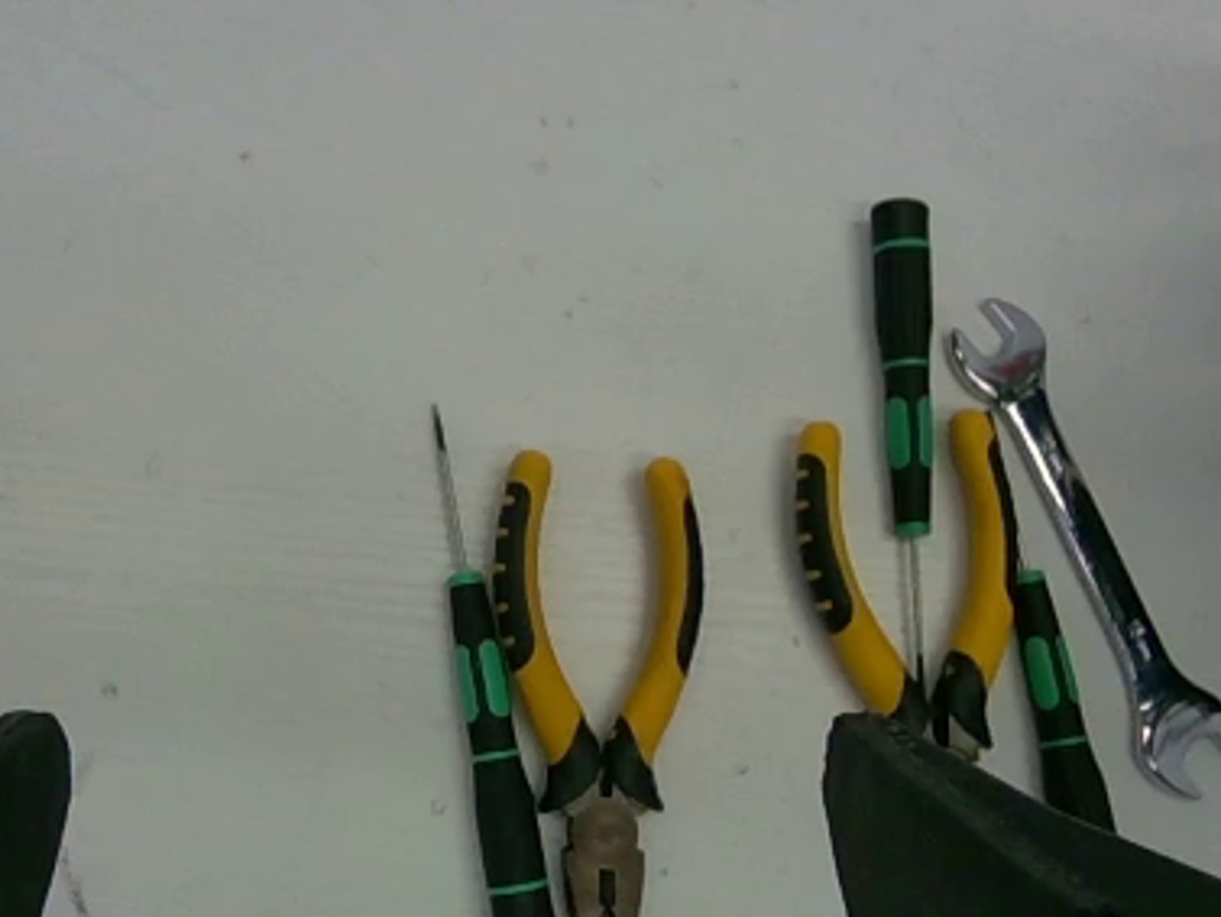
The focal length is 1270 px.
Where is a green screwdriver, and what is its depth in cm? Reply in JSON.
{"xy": [506, 824], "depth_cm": 32.4}
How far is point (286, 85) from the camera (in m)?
0.35
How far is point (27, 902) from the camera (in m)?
0.14
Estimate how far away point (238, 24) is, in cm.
35.5
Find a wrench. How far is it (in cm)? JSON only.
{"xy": [1177, 714], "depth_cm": 36.1}
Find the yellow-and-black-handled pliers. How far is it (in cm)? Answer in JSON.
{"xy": [953, 711], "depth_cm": 34.6}
